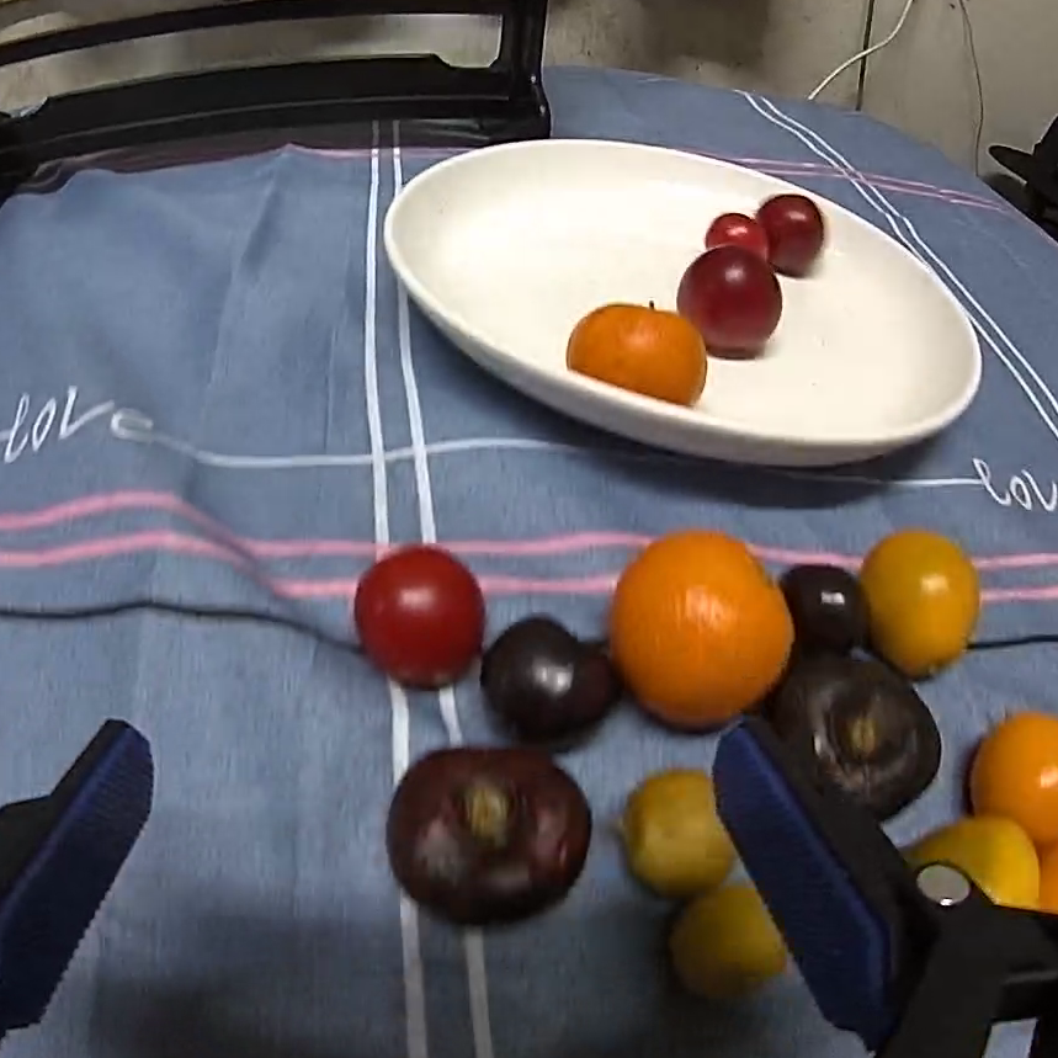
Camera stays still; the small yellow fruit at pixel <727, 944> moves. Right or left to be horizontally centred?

Left.

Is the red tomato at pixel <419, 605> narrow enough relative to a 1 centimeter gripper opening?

No.

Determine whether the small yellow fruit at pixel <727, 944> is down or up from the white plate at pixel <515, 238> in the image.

Down.

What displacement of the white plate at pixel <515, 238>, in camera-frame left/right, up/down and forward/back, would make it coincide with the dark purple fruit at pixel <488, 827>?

2.8 centimeters to the left, 18.7 centimeters down and 18.9 centimeters back.

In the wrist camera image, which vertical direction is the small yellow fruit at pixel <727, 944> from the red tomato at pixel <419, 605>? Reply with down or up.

Down.

